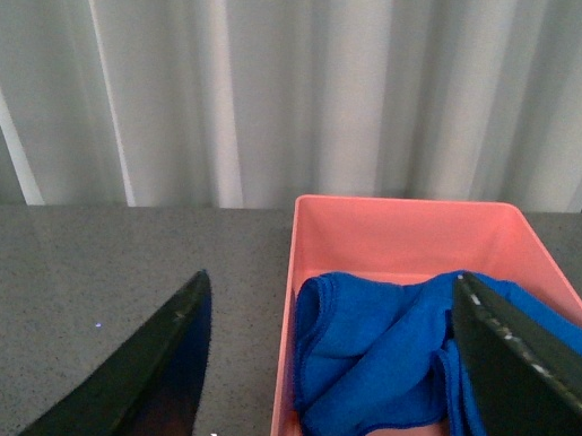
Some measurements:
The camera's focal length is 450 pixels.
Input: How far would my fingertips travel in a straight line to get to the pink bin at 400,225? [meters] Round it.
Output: Close to 0.44 m.
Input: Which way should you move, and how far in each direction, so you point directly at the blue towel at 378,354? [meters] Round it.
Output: Just 0.07 m right and 0.24 m down.
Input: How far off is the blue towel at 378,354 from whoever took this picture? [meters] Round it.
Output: Approximately 0.38 m.
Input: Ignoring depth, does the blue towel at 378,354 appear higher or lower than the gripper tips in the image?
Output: The blue towel at 378,354 is lower in the image.
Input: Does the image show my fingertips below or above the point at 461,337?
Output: In the image, the fingertips are above the point at 461,337.
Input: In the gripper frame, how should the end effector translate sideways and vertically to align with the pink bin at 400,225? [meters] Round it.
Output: Go 0.12 m right and 0.23 m down.
